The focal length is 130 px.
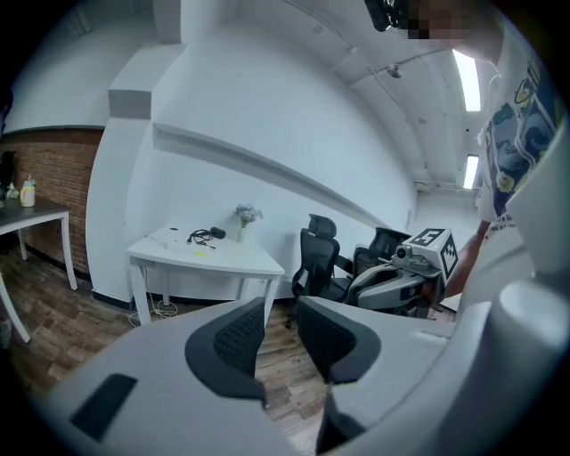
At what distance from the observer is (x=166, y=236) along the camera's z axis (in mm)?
703

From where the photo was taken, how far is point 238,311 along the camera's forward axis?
0.082 m

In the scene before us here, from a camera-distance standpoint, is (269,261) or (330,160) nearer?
(269,261)

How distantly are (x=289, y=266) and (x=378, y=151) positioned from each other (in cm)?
243.4

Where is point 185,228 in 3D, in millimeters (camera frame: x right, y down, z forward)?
(-858, 9, 1007)

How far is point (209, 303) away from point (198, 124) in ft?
5.441

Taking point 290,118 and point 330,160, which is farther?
point 330,160

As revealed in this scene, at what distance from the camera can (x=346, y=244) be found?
6.704ft

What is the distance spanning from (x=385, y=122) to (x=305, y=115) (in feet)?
6.203

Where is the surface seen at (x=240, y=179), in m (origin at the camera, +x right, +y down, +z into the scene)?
(-0.415, -0.441, 1.160)

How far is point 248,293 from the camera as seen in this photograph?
1364 millimetres

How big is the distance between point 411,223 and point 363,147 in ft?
10.739

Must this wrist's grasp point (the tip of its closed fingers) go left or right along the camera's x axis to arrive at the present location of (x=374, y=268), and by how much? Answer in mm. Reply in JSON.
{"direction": "right", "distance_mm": 162}

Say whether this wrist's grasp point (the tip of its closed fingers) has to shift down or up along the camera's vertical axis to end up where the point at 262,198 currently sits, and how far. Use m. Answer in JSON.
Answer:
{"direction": "up", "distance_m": 0.342}

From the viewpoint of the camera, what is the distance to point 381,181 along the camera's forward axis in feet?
6.672

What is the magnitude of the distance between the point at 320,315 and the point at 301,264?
1.450m

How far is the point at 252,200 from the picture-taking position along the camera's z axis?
1.250 metres

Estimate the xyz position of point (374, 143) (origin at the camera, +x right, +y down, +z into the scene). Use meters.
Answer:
(1.506, -1.415, 1.811)

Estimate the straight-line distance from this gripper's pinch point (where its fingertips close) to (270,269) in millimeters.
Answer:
687

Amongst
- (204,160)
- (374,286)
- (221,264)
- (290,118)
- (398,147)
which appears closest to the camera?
(374,286)

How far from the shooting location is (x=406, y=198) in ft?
9.291

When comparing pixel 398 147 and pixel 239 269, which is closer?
pixel 239 269

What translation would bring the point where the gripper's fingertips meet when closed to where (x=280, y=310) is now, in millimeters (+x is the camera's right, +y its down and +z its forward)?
(-61, 982, 1409)

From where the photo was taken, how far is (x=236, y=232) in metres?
1.224

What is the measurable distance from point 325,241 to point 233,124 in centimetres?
124.9

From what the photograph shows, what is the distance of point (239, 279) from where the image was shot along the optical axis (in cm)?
131.2

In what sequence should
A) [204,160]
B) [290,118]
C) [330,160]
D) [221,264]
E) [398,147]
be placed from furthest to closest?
1. [398,147]
2. [330,160]
3. [290,118]
4. [204,160]
5. [221,264]
